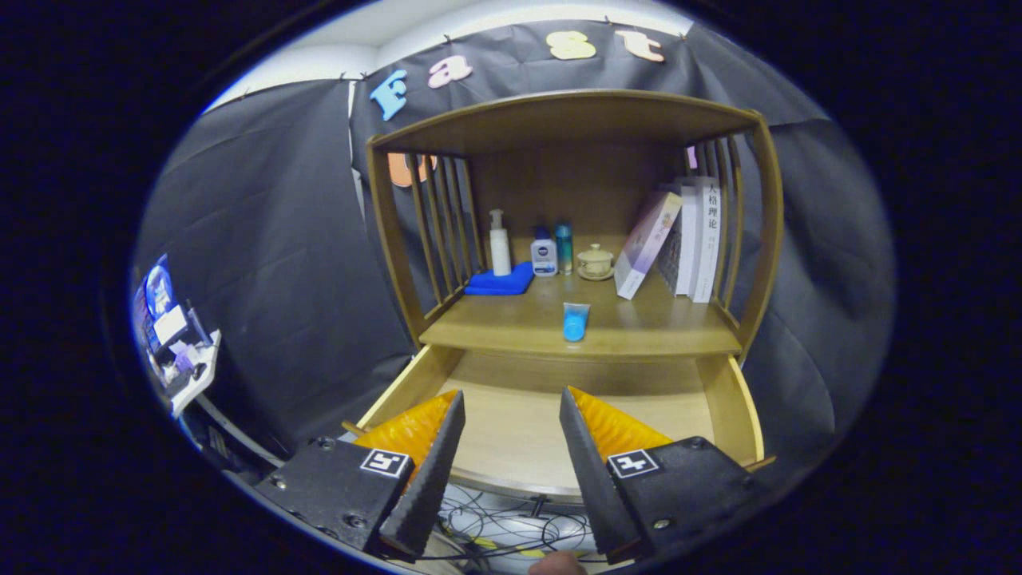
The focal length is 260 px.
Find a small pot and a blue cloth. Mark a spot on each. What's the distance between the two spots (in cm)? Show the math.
Small pot: at (594, 258), depth ≈ 55.4 cm
Blue cloth: at (488, 284), depth ≈ 57.8 cm
Gap across the image ≈ 24.7 cm
Depth gap = 57.8 - 55.4 = 2.4 cm
Distance = sqrt(gap across the image^2 + depth gap^2) = sqrt(24.7^2 + 2.4^2) = 24.8 cm
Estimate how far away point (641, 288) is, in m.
0.505
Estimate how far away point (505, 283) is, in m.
0.571
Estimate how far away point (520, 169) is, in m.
0.570
